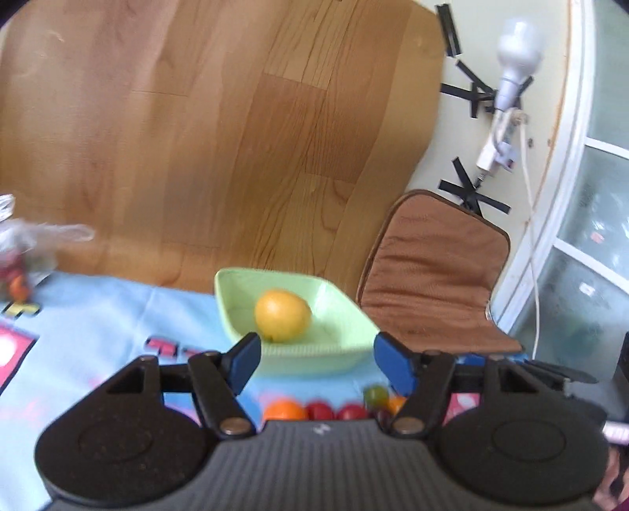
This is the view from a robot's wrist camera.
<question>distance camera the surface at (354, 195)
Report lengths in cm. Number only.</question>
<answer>44</answer>
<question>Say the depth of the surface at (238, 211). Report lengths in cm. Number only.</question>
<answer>41</answer>
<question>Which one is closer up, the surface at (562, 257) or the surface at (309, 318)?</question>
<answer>surface at (309, 318)</answer>
